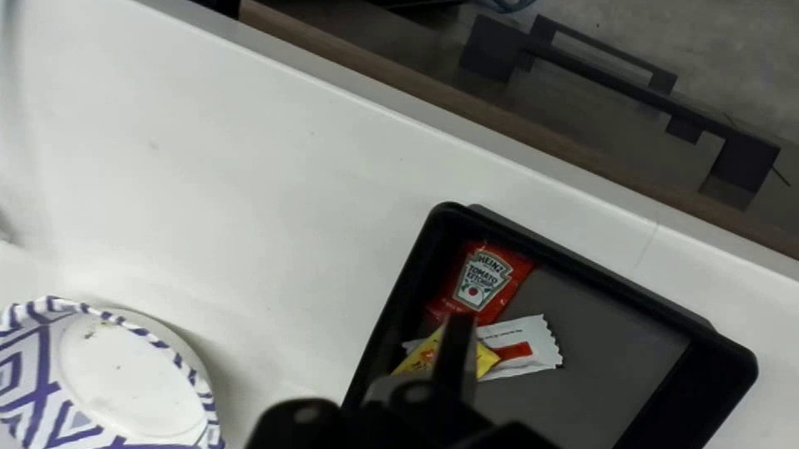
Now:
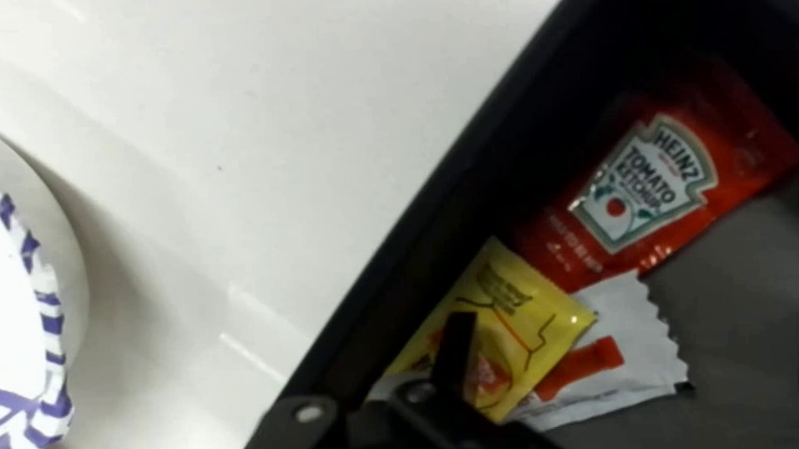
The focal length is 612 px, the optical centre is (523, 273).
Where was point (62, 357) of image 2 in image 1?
[217, 421]
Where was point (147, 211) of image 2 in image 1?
[233, 334]
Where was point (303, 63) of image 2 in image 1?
[301, 248]
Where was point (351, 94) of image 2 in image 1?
[329, 258]
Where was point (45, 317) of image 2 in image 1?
[205, 404]
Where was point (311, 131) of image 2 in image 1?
[313, 279]
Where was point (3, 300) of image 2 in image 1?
[160, 397]
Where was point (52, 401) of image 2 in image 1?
[215, 443]
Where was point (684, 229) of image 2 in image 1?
[507, 291]
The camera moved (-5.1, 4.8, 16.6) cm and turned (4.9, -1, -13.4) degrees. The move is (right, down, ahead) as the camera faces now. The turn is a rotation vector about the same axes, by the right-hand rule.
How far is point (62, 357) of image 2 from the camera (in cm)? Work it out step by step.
Same point in image 1: (217, 421)
Lens distortion: small
With the camera's turn undone = (217, 421) rotated by (-4.9, 1, 13.4) degrees = (192, 400)
Disparity in x = 192 - 62 = 130 px
Pixels from centre = 192 - 523 = -331 px
Depth = (focal length * move right - pixels from centre * move ahead) / disparity = (612 * (-5.1) - (-331) * 16.6) / 130 = (-3121.2 - (-5494.6)) / 130 = 2373.4 / 130 = 18.3 cm
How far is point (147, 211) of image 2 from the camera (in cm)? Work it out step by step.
Same point in image 1: (233, 334)
Lens distortion: small
With the camera's turn undone = (233, 334) rotated by (-4.9, 1, 13.4) degrees = (232, 318)
Disparity in y = 318 - 211 = 107 px
Pixels from centre = 318 - 273 = 45 px
Depth = (focal length * move down - pixels from centre * move ahead) / disparity = (612 * 4.8 - 45 * 16.6) / 107 = (2937.6 - 747) / 107 = 2190.6 / 107 = 20.5 cm
